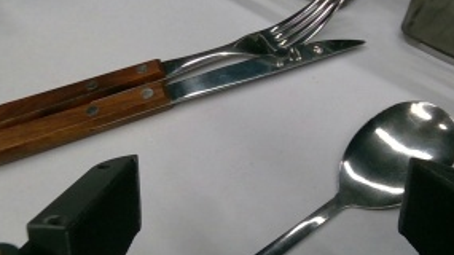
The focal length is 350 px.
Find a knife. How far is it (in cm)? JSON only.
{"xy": [7, 144], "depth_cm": 15.6}
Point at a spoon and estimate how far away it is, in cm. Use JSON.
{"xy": [413, 131], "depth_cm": 13.2}
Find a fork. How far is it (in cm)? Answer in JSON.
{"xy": [270, 40], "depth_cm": 18.9}
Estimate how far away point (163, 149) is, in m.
0.160
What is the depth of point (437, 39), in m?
0.173
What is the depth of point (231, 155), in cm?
15.5
